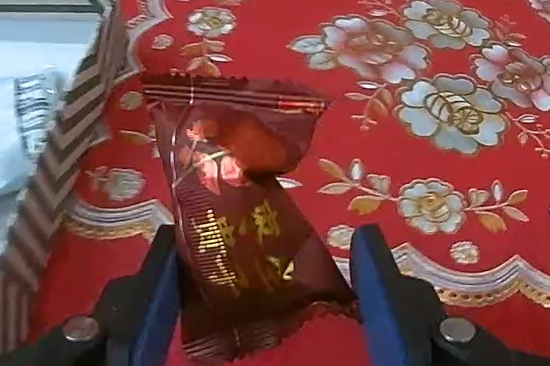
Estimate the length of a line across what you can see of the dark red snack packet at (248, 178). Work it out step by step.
Real size ≈ 6.8 cm
Edges: (232, 79), (275, 344)
Apparent size = √((275 − 232)² + (344 − 79)²) = 268 px
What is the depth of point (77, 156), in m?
0.19
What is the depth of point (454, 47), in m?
0.26
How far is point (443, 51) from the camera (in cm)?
26.1
